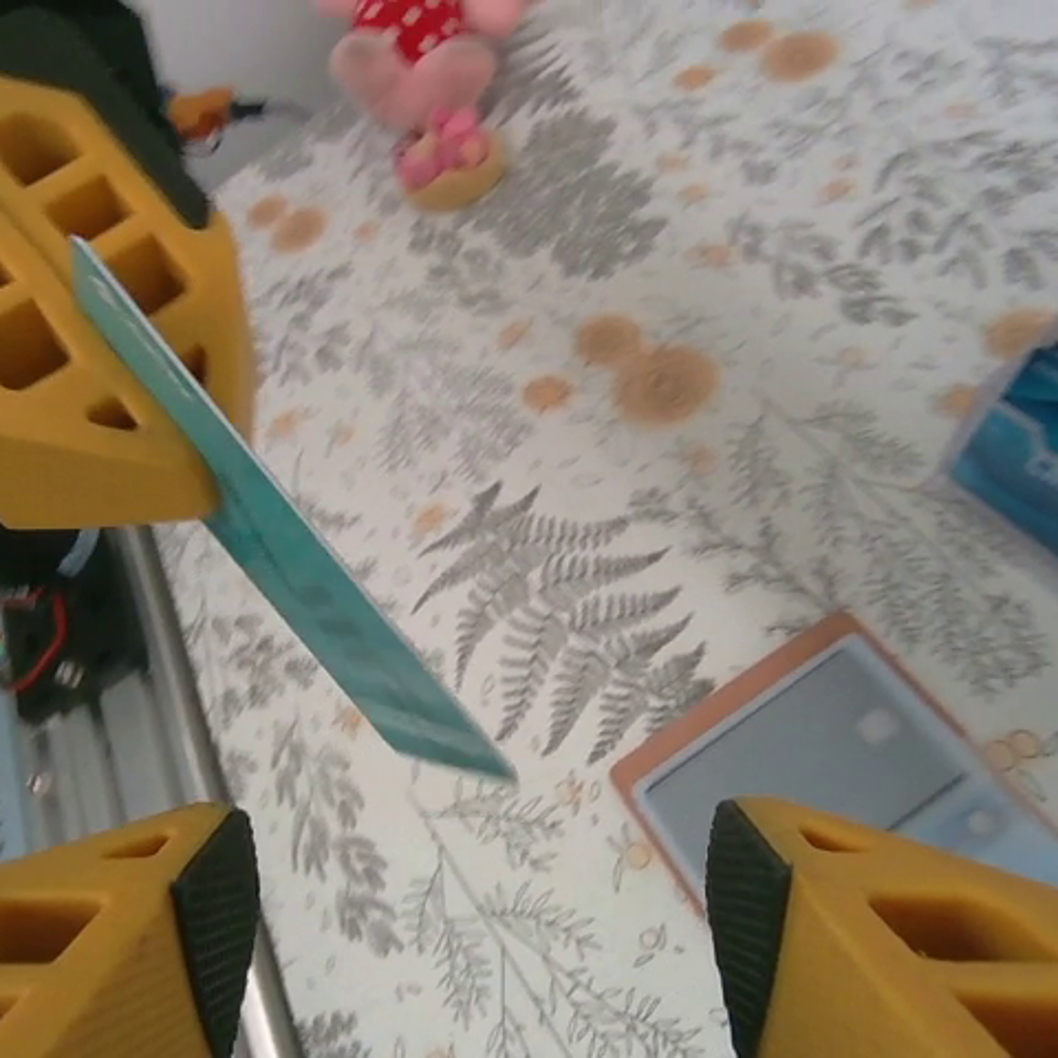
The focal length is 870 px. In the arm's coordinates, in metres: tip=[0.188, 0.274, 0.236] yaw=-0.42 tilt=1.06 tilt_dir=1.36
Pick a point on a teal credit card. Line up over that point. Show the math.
Teal credit card: at (316, 596)
Where the gripper would land: (728, 994)
Offset right in the image ≈ -0.027 m
Offset up in the image ≈ 0.037 m
Image right, in the arm's axes = (cos(yaw), sin(yaw)) = (cos(-0.42), sin(-0.42)) = (0.913, -0.408)
Image up, in the arm's axes = (-sin(yaw), cos(yaw)) = (0.408, 0.913)
Move = offset right · image right + offset up · image up = -0.027 · (0.913, -0.408) + 0.037 · (0.408, 0.913) = (-0.010, 0.045) m
Goal = tip + move = (0.188, 0.274) + (-0.010, 0.045) = (0.178, 0.319) m
Distance to move = √((-0.010)² + 0.045²) = 0.046 m
Lined up before the move (within 0.02 m)? 0.046 ≥ 0.02, so no
